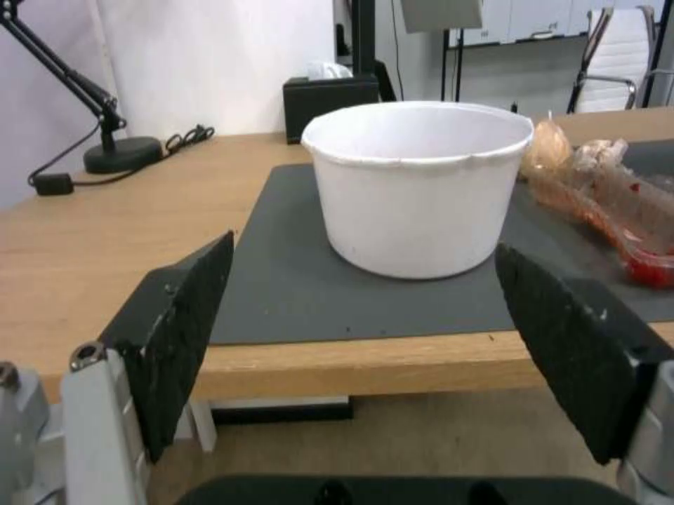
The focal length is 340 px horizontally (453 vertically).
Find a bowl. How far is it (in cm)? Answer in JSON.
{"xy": [415, 176], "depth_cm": 26.2}
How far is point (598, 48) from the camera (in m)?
2.231
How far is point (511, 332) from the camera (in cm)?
25.9
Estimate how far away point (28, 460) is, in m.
0.068
